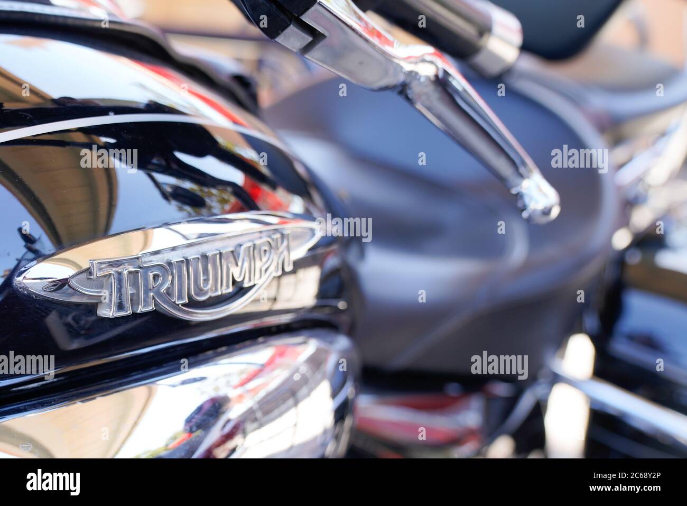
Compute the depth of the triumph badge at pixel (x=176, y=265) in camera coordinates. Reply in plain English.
Its depth is about 45cm.

